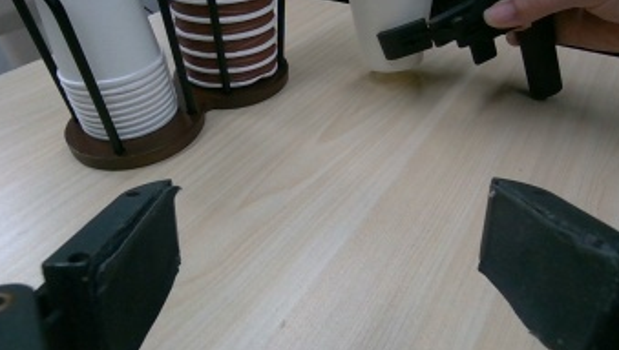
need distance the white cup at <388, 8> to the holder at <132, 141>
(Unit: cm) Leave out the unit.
21.7
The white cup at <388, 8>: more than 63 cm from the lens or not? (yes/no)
no
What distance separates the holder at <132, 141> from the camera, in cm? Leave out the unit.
28.5
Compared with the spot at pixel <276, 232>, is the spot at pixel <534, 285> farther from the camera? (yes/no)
no
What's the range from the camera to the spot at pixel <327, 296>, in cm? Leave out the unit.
20.4
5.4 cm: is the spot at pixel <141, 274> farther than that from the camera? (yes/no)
yes
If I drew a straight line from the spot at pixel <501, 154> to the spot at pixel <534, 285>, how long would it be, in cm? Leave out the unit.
22.7
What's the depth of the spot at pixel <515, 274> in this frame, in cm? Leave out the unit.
8.8
